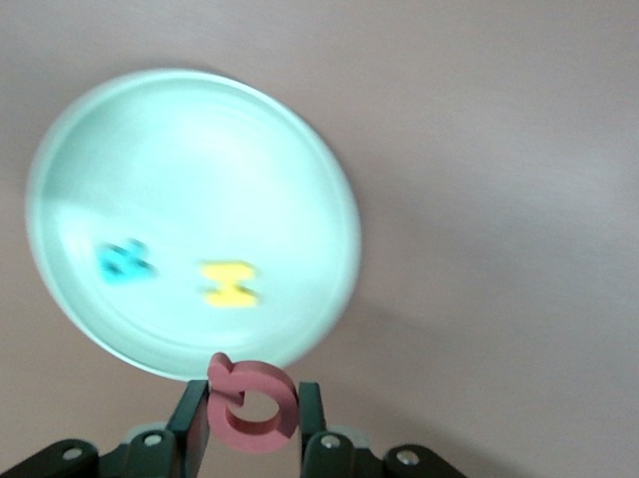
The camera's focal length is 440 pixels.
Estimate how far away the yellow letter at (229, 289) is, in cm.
30.0
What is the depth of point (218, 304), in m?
0.300
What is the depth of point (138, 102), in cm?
25.5
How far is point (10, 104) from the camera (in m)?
0.271
